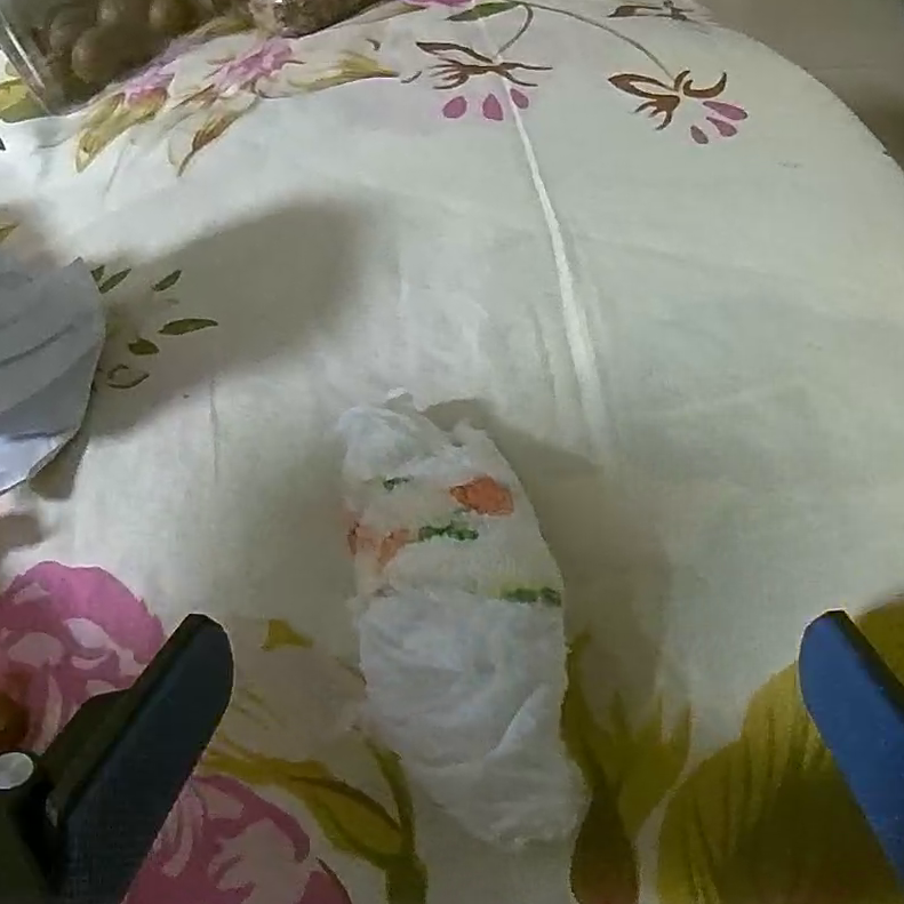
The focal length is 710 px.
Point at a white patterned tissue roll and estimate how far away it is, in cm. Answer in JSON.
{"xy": [460, 591], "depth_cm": 11.1}
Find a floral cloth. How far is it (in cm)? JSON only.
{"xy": [542, 205], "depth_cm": 18.7}
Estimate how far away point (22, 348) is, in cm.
15.4
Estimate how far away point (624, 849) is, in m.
0.113
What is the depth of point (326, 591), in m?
0.143
